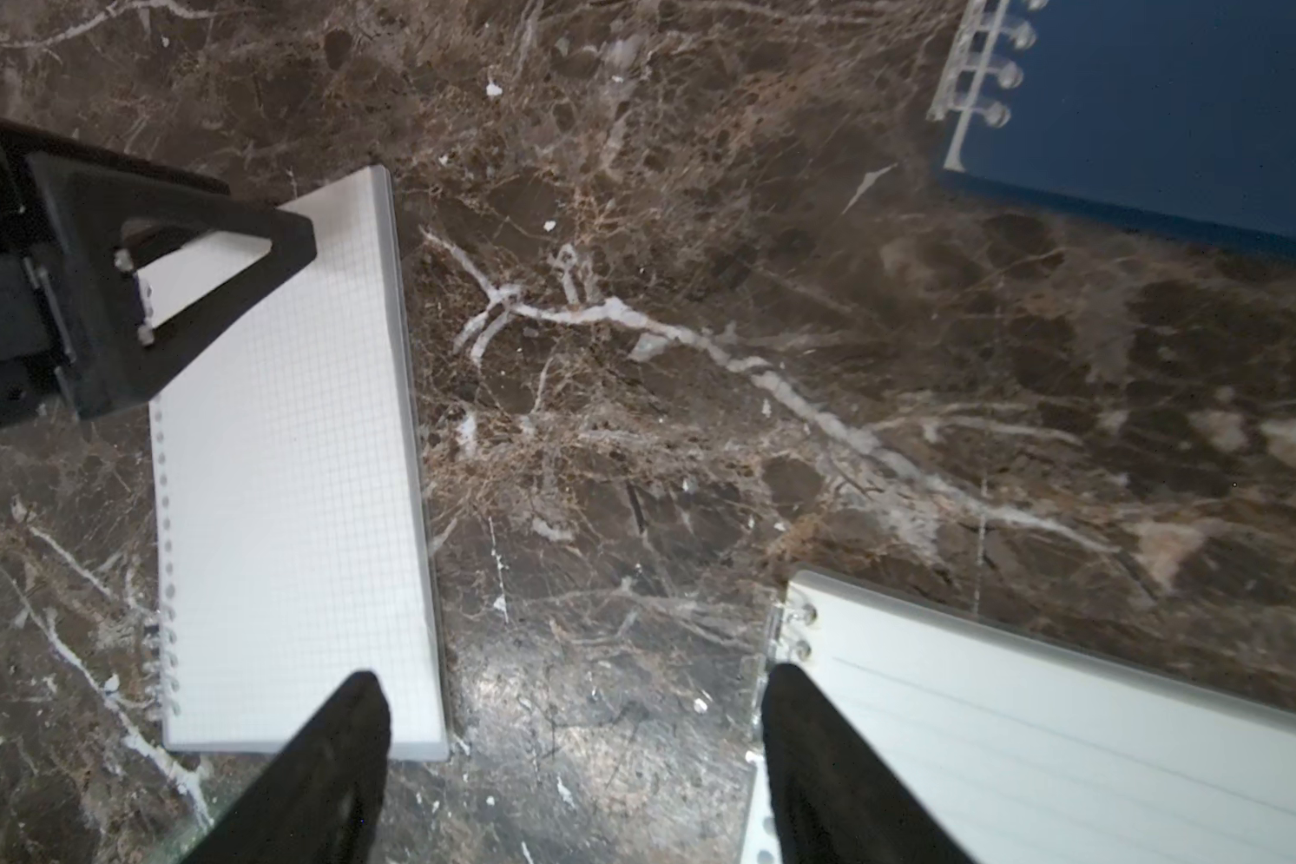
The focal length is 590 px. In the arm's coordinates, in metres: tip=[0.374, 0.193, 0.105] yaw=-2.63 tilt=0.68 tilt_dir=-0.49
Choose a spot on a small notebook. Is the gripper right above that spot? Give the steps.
Small notebook: at (294, 574)
Where the gripper would land: (698, 572)
Error right in the image ≈ -0.171 m
Error up in the image ≈ -0.016 m
Image right, in the arm's axes = (cos(yaw), sin(yaw)) = (cos(-2.63), sin(-2.63)) = (-0.872, -0.490)
Image up, in the arm's axes = (-sin(yaw), cos(yaw)) = (0.490, -0.872)
Move = error right × image right + error up × image up = -0.171 × (-0.872, -0.490) + (-0.016) × (0.490, -0.872) = (0.141, 0.098) m
Goal = tip + move = (0.374, 0.193) + (0.141, 0.098) = (0.515, 0.291) m
Length of the move = √(0.141² + 0.098²) = 0.172 m
Lined up (within 0.02 m)? 0.172 ≥ 0.02, so no
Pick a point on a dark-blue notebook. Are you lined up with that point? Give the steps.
Dark-blue notebook: at (1174, 85)
Where the gripper would land: (698, 572)
Error right in the image ≈ 0.115 m
Error up in the image ≈ 0.118 m
Image right, in the arm's axes = (cos(yaw), sin(yaw)) = (cos(-2.63), sin(-2.63)) = (-0.872, -0.490)
Image up, in the arm's axes = (-sin(yaw), cos(yaw)) = (0.490, -0.872)
Move = error right × image right + error up × image up = 0.115 × (-0.872, -0.490) + 0.118 × (0.490, -0.872) = (-0.042, -0.159) m
Goal = tip + move = (0.374, 0.193) + (-0.042, -0.159) = (0.332, 0.034) m
Length of the move = √((-0.042)² + (-0.159)²) = 0.164 m
Lined up (within 0.02 m)? 0.164 ≥ 0.02, so no
